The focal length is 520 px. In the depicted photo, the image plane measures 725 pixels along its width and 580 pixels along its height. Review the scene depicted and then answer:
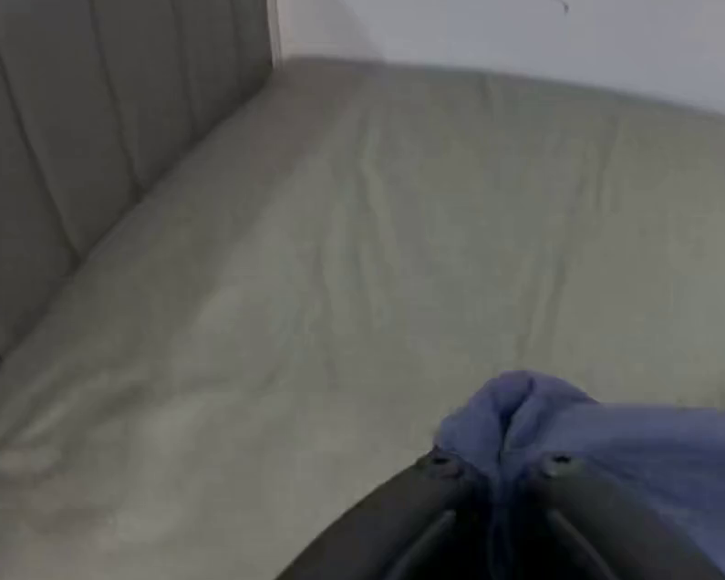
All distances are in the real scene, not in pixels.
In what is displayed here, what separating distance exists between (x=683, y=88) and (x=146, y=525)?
1.103 m

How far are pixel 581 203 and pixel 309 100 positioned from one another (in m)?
0.518

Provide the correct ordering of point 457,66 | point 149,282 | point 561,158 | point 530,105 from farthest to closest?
point 457,66, point 530,105, point 561,158, point 149,282

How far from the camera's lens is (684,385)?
0.438 m

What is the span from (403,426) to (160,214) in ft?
1.481

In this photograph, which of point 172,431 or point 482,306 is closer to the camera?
point 172,431

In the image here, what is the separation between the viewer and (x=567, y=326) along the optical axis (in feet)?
1.659

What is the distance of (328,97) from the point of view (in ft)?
2.940

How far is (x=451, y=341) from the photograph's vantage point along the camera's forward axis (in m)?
0.509

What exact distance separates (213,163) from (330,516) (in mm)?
558

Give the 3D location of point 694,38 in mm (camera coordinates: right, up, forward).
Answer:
(614, 476, 757)

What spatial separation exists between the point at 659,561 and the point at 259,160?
765 mm

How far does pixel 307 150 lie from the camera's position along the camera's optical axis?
0.770m

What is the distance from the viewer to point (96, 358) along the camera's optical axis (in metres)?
0.530

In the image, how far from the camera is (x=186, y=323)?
0.555 meters

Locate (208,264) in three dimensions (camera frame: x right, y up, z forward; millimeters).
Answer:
(-186, 27, 615)

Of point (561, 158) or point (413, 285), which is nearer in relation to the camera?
point (413, 285)

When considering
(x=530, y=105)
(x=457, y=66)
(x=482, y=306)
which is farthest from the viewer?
(x=457, y=66)

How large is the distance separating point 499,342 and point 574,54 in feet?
2.240

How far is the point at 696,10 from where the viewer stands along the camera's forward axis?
717 millimetres

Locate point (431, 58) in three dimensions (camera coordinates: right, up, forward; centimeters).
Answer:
(12.7, 46.9, 97.9)

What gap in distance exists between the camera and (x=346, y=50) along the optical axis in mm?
1023
